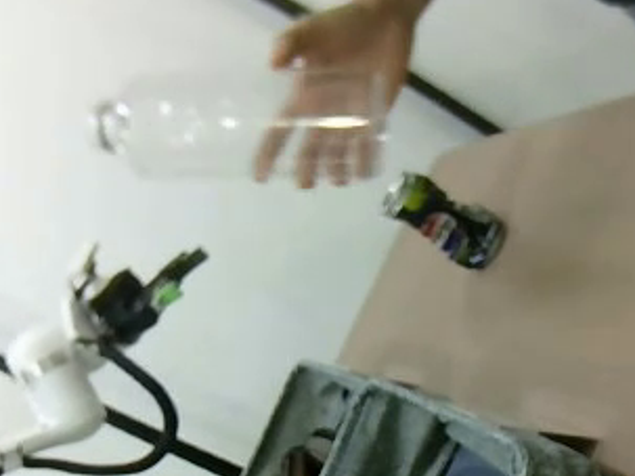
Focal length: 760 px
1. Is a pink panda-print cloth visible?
No.
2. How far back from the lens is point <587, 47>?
About 1.64 m.
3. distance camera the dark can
About 0.81 m.
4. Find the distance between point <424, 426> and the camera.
About 0.66 m.
